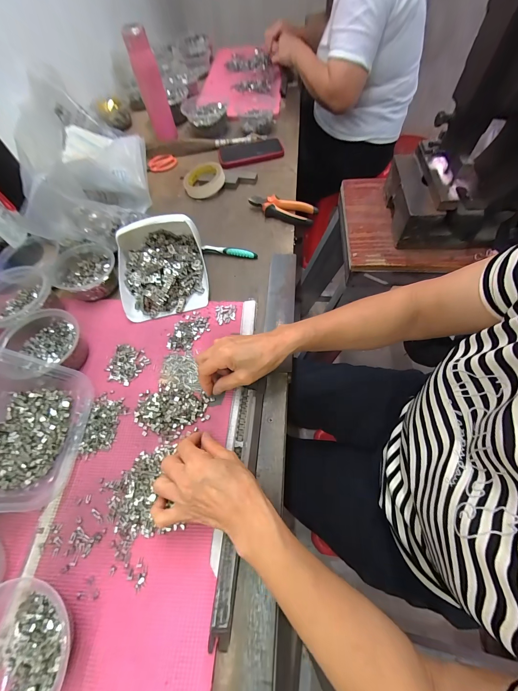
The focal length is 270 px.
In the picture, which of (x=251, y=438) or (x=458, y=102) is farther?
(x=458, y=102)

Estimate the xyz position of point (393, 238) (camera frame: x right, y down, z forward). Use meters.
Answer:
(0.287, -0.227, 0.571)

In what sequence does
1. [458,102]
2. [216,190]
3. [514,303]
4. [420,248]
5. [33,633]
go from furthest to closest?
[216,190]
[420,248]
[458,102]
[33,633]
[514,303]

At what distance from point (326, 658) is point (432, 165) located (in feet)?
2.551

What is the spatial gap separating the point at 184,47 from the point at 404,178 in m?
1.161

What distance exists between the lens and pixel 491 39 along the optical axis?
14.64 inches

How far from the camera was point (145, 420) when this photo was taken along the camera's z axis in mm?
380

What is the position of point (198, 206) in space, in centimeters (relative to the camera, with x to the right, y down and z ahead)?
(-14.4, -33.3, 64.4)

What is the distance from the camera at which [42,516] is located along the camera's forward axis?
338 millimetres

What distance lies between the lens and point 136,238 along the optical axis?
513 mm

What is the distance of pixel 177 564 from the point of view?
12.01 inches

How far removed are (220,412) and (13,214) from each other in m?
0.580

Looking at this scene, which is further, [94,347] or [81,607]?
[94,347]

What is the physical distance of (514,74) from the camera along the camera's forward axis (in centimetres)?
35.3

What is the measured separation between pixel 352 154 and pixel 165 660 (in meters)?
1.307

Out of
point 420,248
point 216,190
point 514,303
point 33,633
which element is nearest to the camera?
point 514,303

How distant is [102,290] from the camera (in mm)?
488

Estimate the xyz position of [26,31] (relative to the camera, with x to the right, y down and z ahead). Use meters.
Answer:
(-0.739, -0.999, 0.855)

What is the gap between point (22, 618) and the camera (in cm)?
28.5

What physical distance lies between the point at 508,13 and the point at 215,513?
0.697 meters

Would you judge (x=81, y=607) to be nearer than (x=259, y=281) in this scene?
Yes

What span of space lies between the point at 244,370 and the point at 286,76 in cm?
111.8

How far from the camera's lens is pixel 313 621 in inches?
9.04
